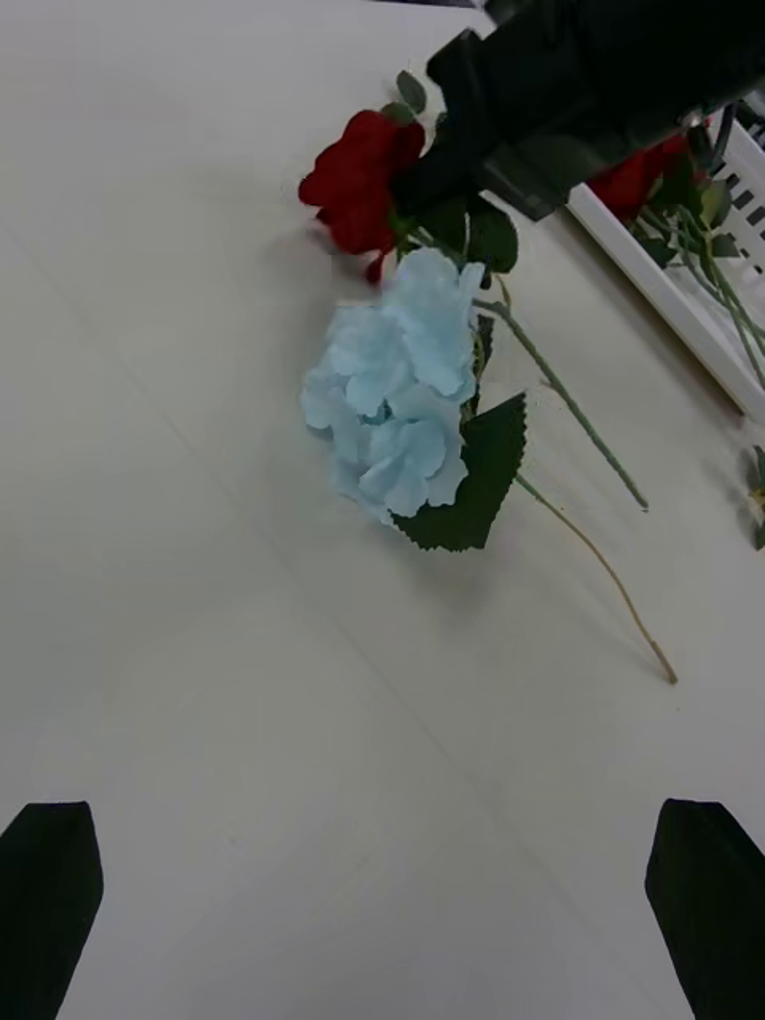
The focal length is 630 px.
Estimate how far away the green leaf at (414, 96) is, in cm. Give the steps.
True size ≈ 3.8 cm
Endpoints: (398, 75), (424, 108)
Apparent size = √((424 − 398)² + (108 − 75)²) = 42 px
Depth = focal length × true size ÷ apparent size = 630 × 3.8 ÷ 42 = 57.0 cm
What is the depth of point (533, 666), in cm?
35.4
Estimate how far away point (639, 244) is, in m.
0.630
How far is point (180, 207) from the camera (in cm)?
37.2
